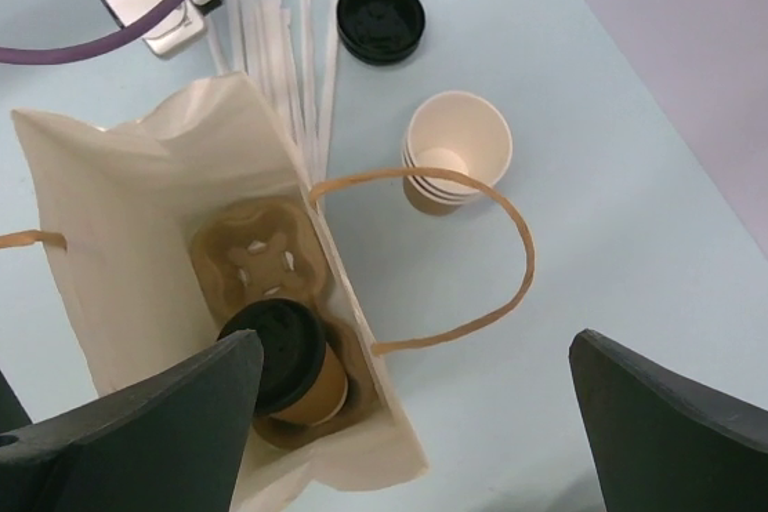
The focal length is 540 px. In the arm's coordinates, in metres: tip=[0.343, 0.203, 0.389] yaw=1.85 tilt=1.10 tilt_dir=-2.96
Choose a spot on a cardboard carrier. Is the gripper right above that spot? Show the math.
Cardboard carrier: at (254, 264)
Where the gripper would land: (352, 375)
Error right in the image ~ -0.092 m
Error up in the image ~ 0.104 m
Image right, in the arm's axes = (cos(yaw), sin(yaw)) = (cos(1.85), sin(1.85)) = (-0.276, 0.961)
Image up, in the arm's axes = (-sin(yaw), cos(yaw)) = (-0.961, -0.276)
Move = error right * image right + error up * image up = -0.092 * (-0.276, 0.961) + 0.104 * (-0.961, -0.276) = (-0.075, -0.117) m
Goal = tip + move = (0.343, 0.203) + (-0.075, -0.117) = (0.268, 0.086) m
Distance to move = sqrt((-0.075)**2 + (-0.117)**2) = 0.139 m
Lined up (within 0.02 m)? 0.139 >= 0.02, so no
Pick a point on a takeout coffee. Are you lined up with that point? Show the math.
Takeout coffee: at (292, 358)
Where the gripper would land: (352, 375)
Error right in the image ~ -0.047 m
Error up in the image ~ 0.010 m
Image right, in the arm's axes = (cos(yaw), sin(yaw)) = (cos(1.85), sin(1.85)) = (-0.276, 0.961)
Image up, in the arm's axes = (-sin(yaw), cos(yaw)) = (-0.961, -0.276)
Move = error right * image right + error up * image up = -0.047 * (-0.276, 0.961) + 0.010 * (-0.961, -0.276) = (0.003, -0.048) m
Goal = tip + move = (0.343, 0.203) + (0.003, -0.048) = (0.346, 0.155) m
Distance to move = sqrt(0.003**2 + (-0.048)**2) = 0.048 m
Lined up (within 0.02 m)? 0.048 >= 0.02, so no
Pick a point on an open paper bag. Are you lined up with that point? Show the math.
Open paper bag: at (125, 233)
Where the gripper would land: (352, 375)
Error right in the image ~ -0.149 m
Error up in the image ~ 0.083 m
Image right, in the arm's axes = (cos(yaw), sin(yaw)) = (cos(1.85), sin(1.85)) = (-0.276, 0.961)
Image up, in the arm's axes = (-sin(yaw), cos(yaw)) = (-0.961, -0.276)
Move = error right * image right + error up * image up = -0.149 * (-0.276, 0.961) + 0.083 * (-0.961, -0.276) = (-0.039, -0.166) m
Goal = tip + move = (0.343, 0.203) + (-0.039, -0.166) = (0.304, 0.037) m
Distance to move = sqrt((-0.039)**2 + (-0.166)**2) = 0.171 m
Lined up (within 0.02 m)? 0.171 >= 0.02, so no
